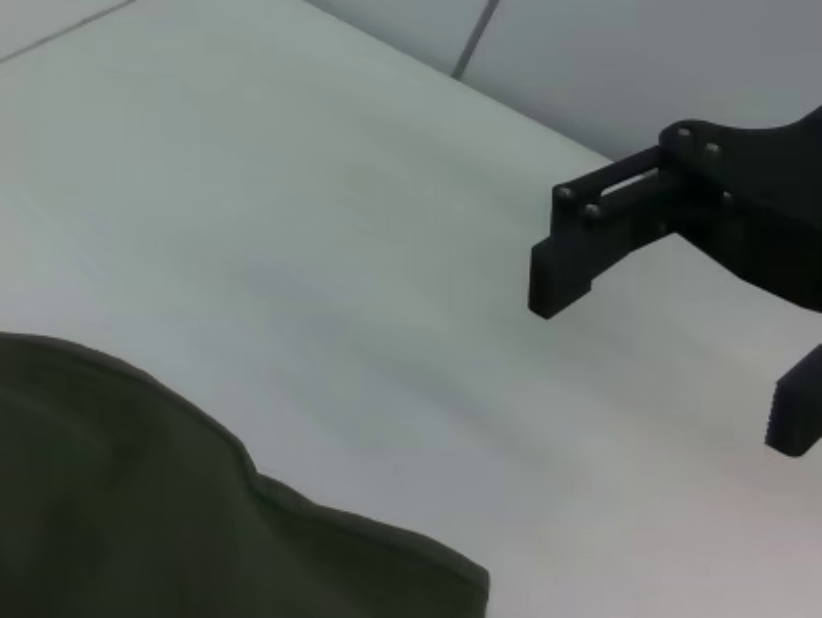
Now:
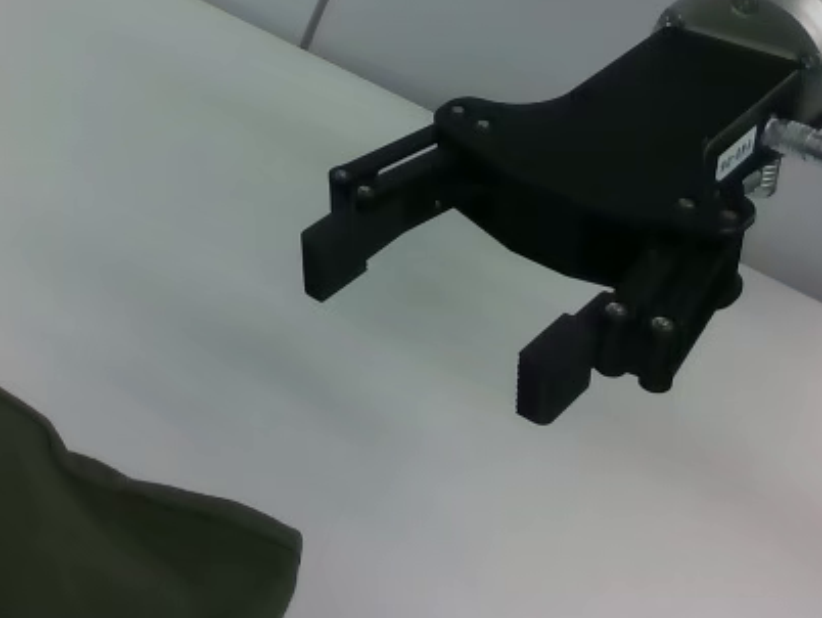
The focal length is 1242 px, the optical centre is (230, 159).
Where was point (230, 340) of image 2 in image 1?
[403, 370]
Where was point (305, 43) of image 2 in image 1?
[458, 74]
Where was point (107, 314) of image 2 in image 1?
[283, 337]
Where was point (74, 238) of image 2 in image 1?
[247, 260]
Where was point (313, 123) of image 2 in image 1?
[472, 154]
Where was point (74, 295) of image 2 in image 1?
[251, 317]
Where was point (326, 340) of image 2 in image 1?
[498, 375]
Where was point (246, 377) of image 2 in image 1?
[422, 409]
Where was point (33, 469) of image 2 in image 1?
[229, 489]
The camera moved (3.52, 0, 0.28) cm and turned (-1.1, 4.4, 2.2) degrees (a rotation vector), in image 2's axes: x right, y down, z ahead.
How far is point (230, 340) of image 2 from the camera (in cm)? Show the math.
Same point in image 1: (403, 370)
Lens distortion: small
Without the rotation = (403, 370) rotated by (1.1, -4.4, -2.2) degrees = (314, 339)
Shift in x = 314 − 230 = 84 px
Pixels from centre = 314 − 230 = 84 px
Depth = (focal length × move right − pixels from centre × move ahead) ÷ shift = (1242 × 3.52 − 84 × 0.28) ÷ 84 = (4371.84 − 23.52) ÷ 84 = 4348.32 ÷ 84 = 51.8 cm
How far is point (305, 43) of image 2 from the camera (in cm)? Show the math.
Same point in image 1: (458, 74)
Lens distortion: small
Without the rotation = (458, 74) rotated by (1.1, -4.4, -2.2) degrees = (357, 44)
Shift in x = 357 − 305 = 52 px
Pixels from centre = 357 − 230 = 127 px
Depth = (focal length × move right − pixels from centre × move ahead) ÷ shift = (1242 × 3.52 − 127 × 0.28) ÷ 52 = (4371.84 − 35.56) ÷ 52 = 4336.28 ÷ 52 = 83.4 cm
